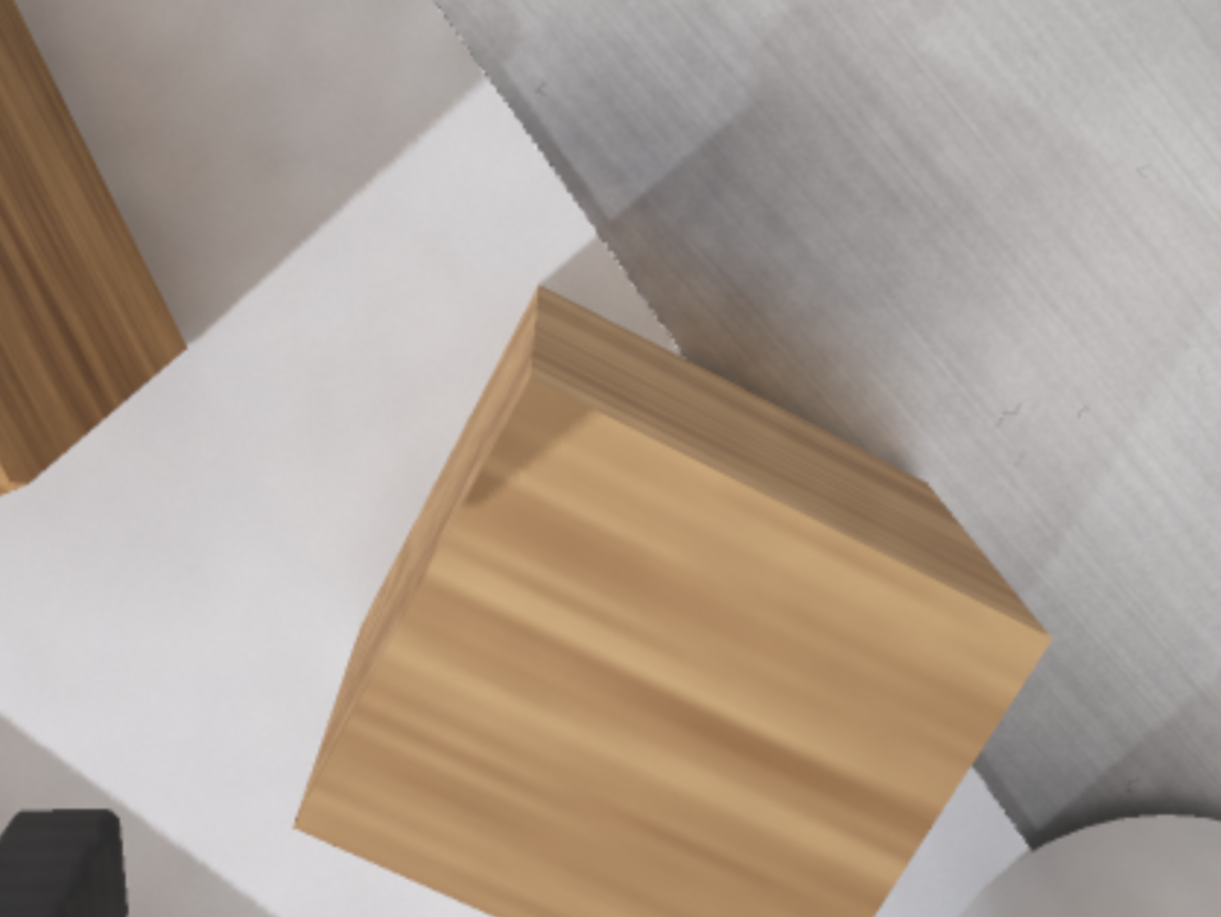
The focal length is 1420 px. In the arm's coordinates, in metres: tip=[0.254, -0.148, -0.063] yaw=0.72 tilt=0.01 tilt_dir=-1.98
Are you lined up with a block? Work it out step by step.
Block: at (667, 676)
Spot straight below the gripper: (667, 661)
Gap right in the picture ≈ 0.000 m
Gap up in the picture ≈ -0.001 m
Picture right, in the arm's axes = (cos(yaw), sin(yaw)) = (cos(0.72), sin(0.72)) = (0.752, 0.659)
Picture up, in the arm's axes = (-sin(yaw), cos(yaw)) = (-0.659, 0.752)
Move = gap right * picture right + gap up * picture up = 0.000 * (0.752, 0.659) + (-0.001) * (-0.659, 0.752) = (0.001, -0.001) m
Target = tip + move = (0.254, -0.148) + (0.001, -0.001) = (0.255, -0.149) m
Distance to move = sqrt(0.001^2 + (-0.001)^2) = 0.001 m
Lined up (within 0.02 m)? 0.001 < 0.02, so yes
